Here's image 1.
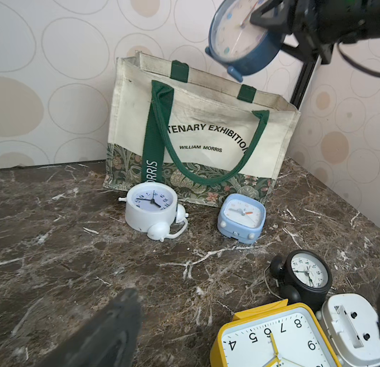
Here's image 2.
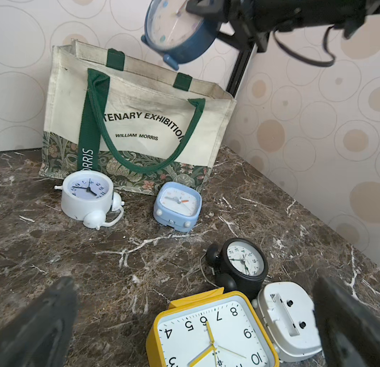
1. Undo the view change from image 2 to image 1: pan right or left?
right
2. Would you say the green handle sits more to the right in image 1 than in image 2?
yes
